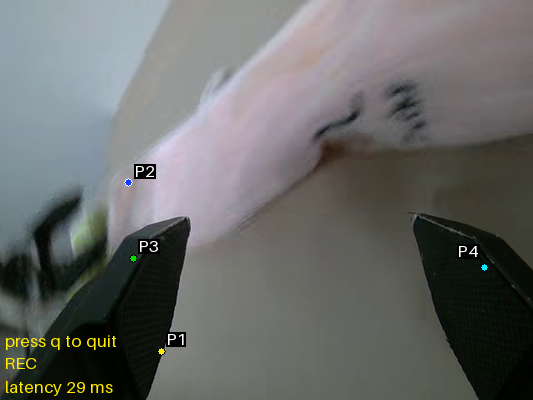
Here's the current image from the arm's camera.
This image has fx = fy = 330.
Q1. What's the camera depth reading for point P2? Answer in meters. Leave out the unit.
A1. 0.373

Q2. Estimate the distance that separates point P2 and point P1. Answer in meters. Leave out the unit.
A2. 0.328

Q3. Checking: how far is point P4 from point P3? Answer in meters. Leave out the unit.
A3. 0.072

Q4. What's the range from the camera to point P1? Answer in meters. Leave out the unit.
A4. 0.077

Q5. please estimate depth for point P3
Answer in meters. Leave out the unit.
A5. 0.067

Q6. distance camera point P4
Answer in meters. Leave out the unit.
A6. 0.067

